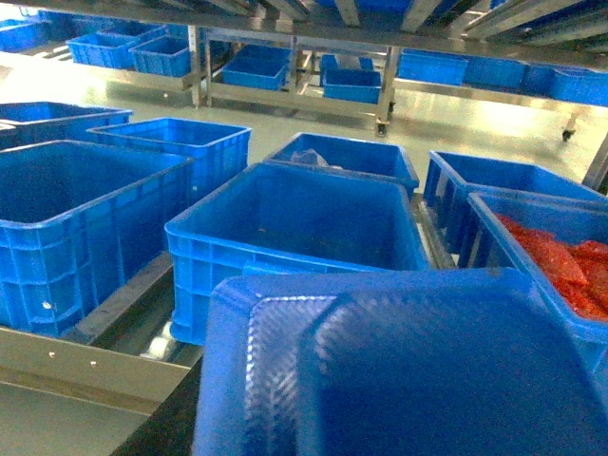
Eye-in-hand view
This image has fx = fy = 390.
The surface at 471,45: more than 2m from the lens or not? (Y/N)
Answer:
N
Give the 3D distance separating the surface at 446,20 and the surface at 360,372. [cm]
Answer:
112.0cm
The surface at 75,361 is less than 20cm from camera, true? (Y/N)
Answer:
N
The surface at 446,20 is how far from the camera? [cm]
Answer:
98.7cm
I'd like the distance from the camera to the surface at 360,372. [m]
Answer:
0.095m
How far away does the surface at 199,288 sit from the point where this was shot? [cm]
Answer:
47.7cm
